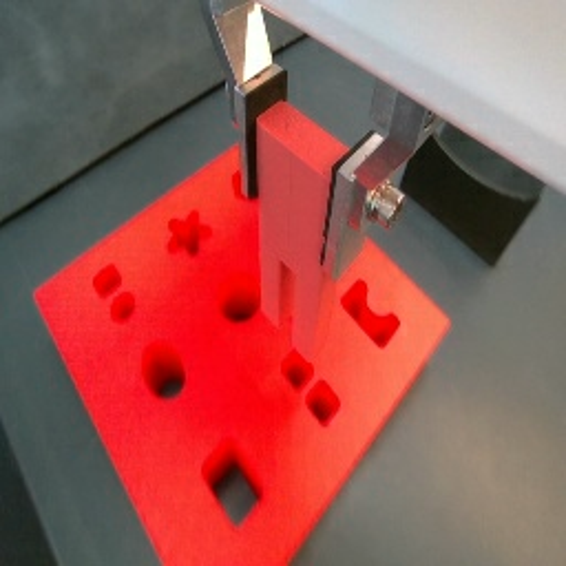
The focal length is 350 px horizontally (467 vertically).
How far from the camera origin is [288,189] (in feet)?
0.435

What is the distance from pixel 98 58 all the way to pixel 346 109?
30.2 centimetres

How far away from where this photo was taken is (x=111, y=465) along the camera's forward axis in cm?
25.7

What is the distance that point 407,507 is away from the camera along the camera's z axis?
9.92 inches

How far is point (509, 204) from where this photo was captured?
0.314 m

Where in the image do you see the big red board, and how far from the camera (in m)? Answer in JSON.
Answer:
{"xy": [124, 334], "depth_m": 0.249}

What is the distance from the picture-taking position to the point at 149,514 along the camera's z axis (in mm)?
200

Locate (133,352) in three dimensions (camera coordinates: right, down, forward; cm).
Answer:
(-10.1, 3.6, 24.4)

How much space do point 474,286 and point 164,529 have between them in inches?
12.42

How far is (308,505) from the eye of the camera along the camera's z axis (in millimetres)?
206

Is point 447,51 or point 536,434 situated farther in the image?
point 536,434

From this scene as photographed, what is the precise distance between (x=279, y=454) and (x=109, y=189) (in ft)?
0.960

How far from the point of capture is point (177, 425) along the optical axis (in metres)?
0.223

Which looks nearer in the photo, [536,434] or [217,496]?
[217,496]

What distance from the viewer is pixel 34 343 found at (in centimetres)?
29.7

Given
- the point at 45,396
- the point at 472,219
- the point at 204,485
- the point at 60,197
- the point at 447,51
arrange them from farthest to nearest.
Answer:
1. the point at 60,197
2. the point at 472,219
3. the point at 45,396
4. the point at 204,485
5. the point at 447,51

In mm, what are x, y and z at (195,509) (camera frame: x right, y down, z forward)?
(-47, 99, 202)

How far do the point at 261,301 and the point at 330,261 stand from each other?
74mm
